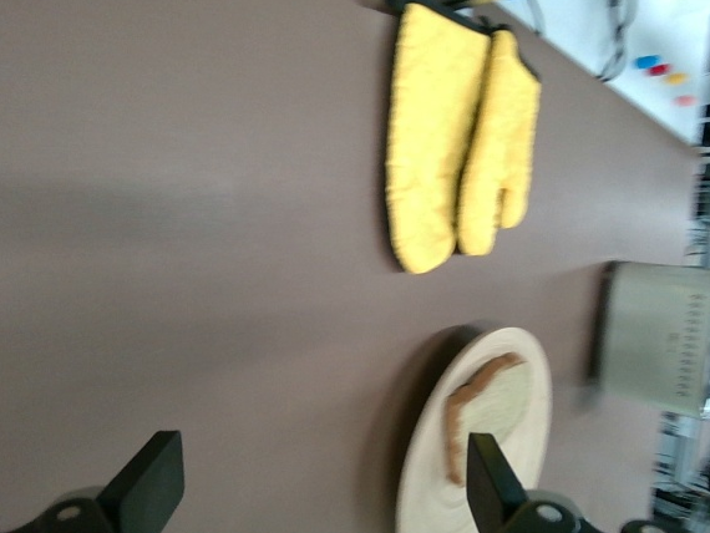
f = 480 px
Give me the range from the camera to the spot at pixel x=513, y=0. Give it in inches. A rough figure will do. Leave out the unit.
22
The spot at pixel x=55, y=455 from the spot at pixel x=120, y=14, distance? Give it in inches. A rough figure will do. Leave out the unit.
9
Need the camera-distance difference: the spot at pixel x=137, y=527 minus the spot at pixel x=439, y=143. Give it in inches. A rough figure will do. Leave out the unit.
-13
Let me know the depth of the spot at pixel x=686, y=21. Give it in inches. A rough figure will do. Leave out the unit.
43
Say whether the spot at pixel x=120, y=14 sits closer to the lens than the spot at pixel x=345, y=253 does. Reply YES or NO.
YES
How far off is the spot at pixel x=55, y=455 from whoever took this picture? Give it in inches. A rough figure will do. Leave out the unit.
10
